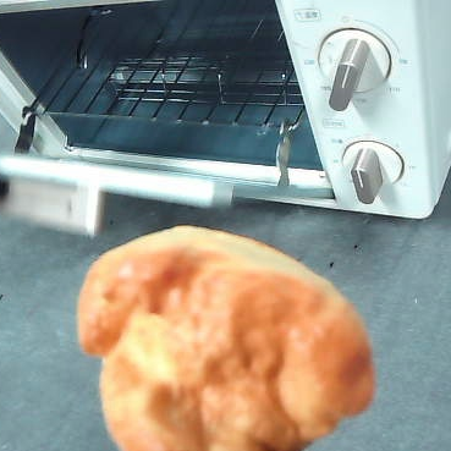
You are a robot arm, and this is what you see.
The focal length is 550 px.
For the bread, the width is 0.044 metres.
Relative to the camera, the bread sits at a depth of 0.080 metres.
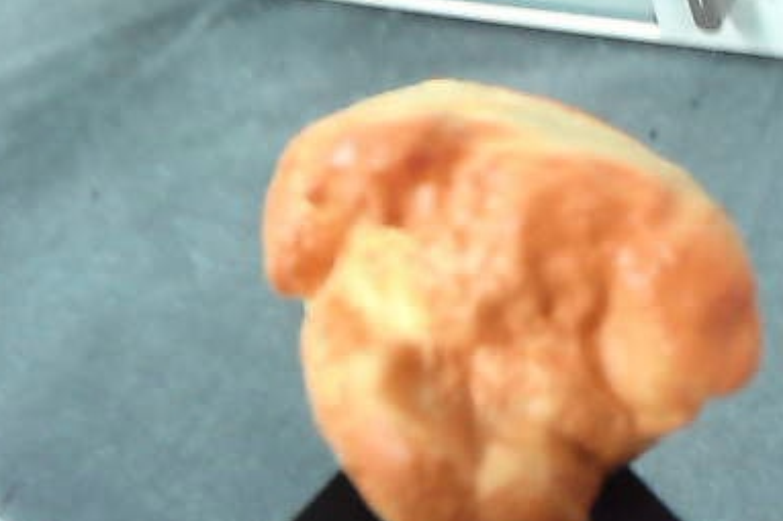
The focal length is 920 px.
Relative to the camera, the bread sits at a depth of 0.081 metres.
